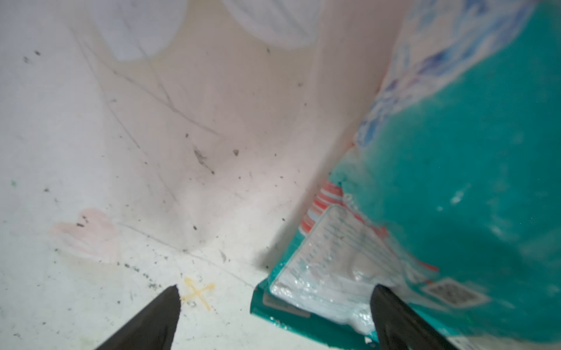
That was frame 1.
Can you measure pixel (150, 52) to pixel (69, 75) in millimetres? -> ~36 mm
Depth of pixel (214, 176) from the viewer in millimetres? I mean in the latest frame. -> Depth: 95 mm.
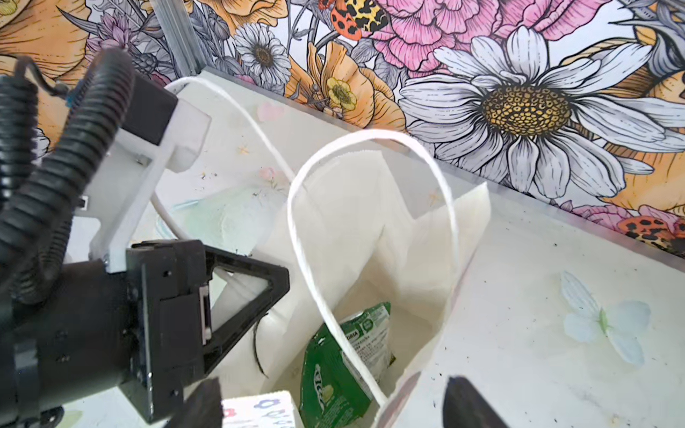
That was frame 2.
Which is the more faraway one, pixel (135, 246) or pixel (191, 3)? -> Pixel (191, 3) lies farther out.
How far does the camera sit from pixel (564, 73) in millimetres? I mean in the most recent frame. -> Roughly 406 mm.
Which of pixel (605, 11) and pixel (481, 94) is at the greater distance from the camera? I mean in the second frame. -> That's pixel (481, 94).
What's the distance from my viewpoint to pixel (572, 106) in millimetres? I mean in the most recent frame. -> I'd estimate 429 mm.
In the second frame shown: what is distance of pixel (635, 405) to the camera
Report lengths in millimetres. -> It's about 417 mm away.
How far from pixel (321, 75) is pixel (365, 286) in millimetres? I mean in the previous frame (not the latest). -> It comes to 88 mm.
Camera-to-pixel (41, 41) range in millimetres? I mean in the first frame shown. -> Close to 77 mm.
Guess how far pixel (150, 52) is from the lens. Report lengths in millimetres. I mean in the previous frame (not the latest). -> It's 78 mm away.
